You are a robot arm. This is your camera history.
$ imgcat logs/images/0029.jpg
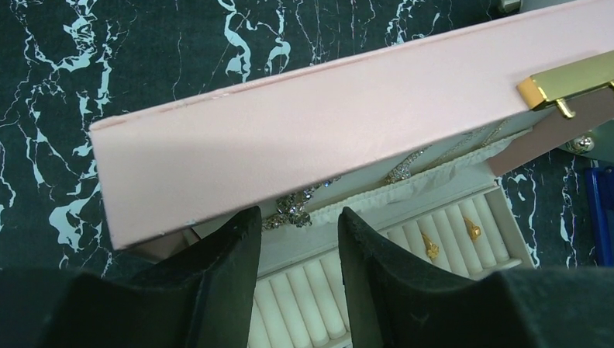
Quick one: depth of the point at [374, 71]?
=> 10.2 centimetres
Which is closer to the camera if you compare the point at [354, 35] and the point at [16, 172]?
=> The point at [16, 172]
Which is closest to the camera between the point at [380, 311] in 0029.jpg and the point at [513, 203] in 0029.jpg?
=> The point at [380, 311] in 0029.jpg
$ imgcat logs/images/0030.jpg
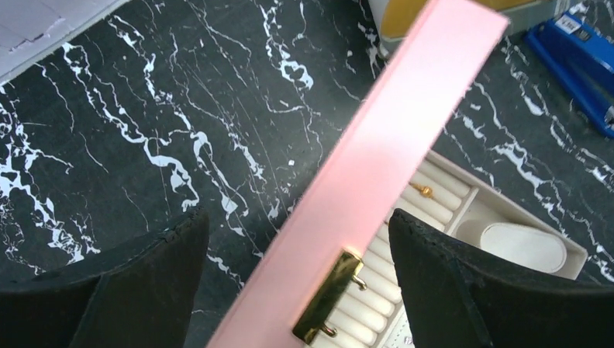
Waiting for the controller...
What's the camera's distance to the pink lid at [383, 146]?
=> 11.4 centimetres
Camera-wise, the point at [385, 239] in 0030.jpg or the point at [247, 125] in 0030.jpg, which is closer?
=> The point at [385, 239] in 0030.jpg
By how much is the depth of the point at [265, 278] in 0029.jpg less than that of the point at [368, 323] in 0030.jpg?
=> 4.9 centimetres
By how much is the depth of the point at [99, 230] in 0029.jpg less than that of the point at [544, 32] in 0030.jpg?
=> 7.6 centimetres
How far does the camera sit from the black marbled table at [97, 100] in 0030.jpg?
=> 36.1 centimetres
